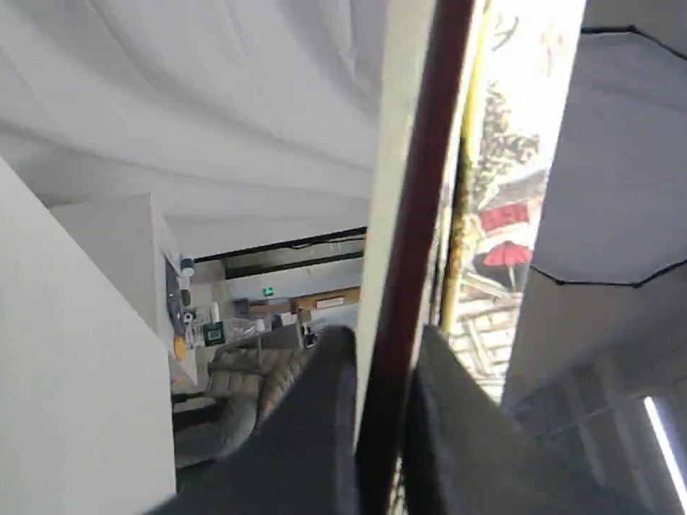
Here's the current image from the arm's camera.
Quick check: how far is the big round white shade at pixel (632, 157) from the long bright strip light at pixel (665, 453)? Give it in cm. Reply in plain English.

From the big round white shade at pixel (632, 157) to the long bright strip light at pixel (665, 453) it is 327 cm.

Measure the straight-line distance from the spot at pixel (328, 144) to the lumpy grey seat at pixel (252, 365). Give it in cm. Reply in plain English.

The spot at pixel (328, 144) and the lumpy grey seat at pixel (252, 365) sit about 178 cm from each other.

The long bright strip light at pixel (665, 453) closer than the spot at pixel (328, 144)? Reply YES or NO.

NO

